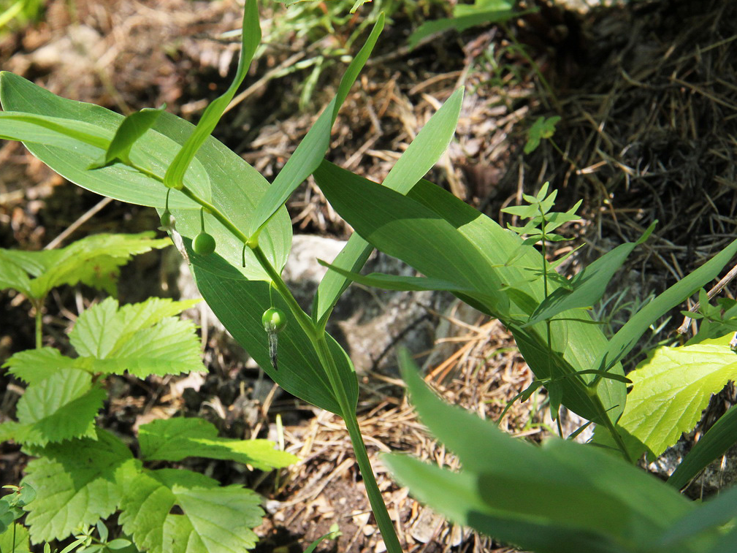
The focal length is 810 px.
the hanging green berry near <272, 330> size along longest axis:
16 mm
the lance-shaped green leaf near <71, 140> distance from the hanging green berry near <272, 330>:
73 mm
